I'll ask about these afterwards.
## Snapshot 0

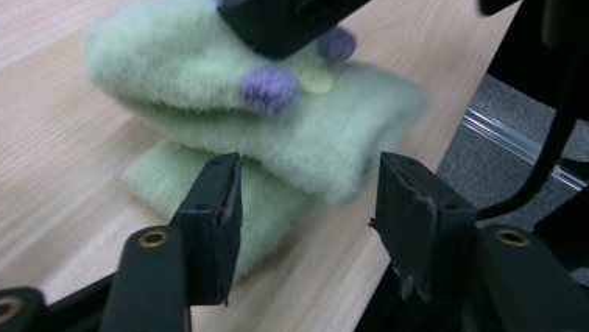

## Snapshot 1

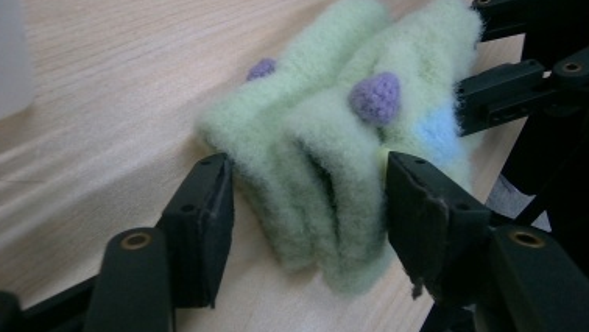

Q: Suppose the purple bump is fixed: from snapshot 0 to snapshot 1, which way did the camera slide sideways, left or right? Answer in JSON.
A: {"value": "left"}
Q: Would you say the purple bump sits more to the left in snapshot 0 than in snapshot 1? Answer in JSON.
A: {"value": "yes"}
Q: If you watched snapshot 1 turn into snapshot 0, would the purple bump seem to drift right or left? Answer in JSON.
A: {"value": "left"}
